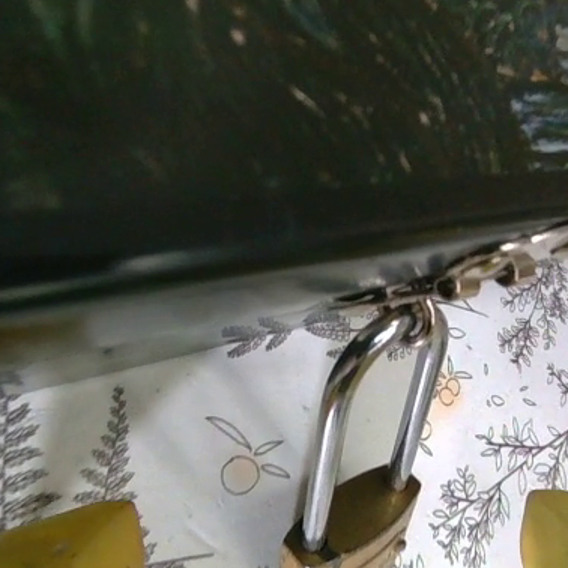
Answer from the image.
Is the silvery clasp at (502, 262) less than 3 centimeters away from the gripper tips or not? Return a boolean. False
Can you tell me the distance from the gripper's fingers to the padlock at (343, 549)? 11 millimeters.
